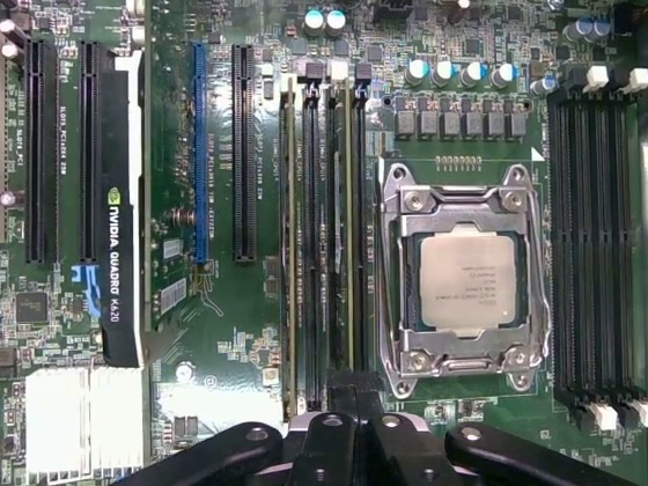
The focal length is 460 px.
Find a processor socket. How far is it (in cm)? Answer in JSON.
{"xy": [464, 277], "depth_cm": 19.8}
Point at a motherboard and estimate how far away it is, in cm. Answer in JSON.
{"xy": [244, 347], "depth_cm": 19.5}
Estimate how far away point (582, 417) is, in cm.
19.1
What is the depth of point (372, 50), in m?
0.20
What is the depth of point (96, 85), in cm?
18.6
